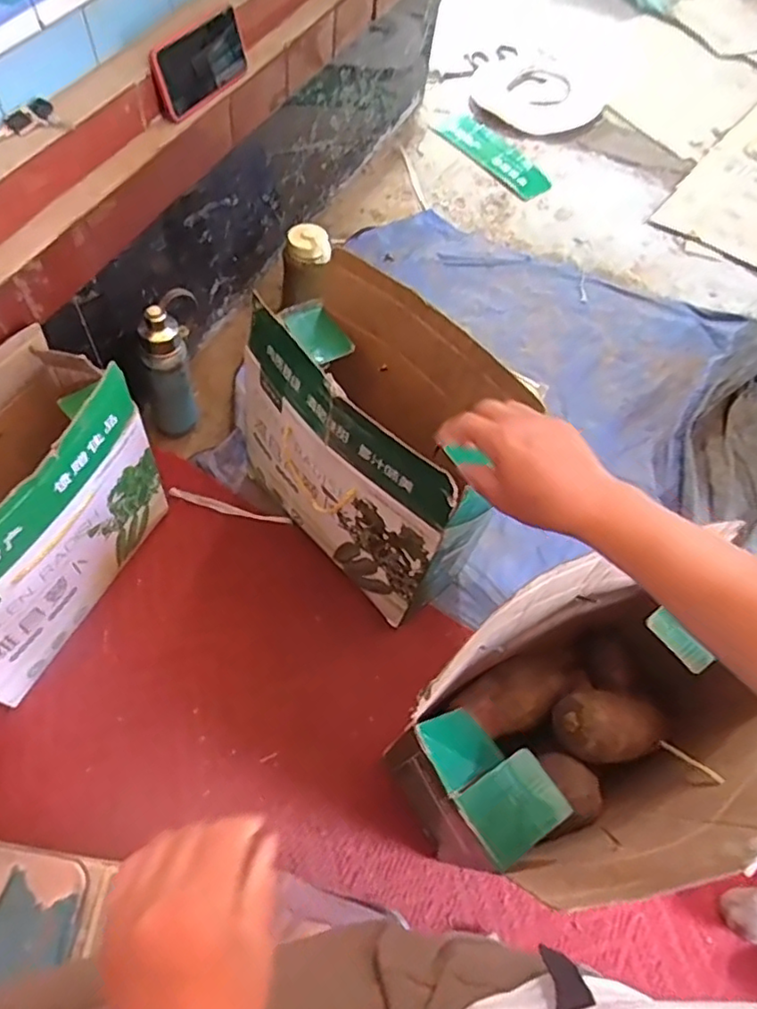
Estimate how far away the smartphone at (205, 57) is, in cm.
75.8
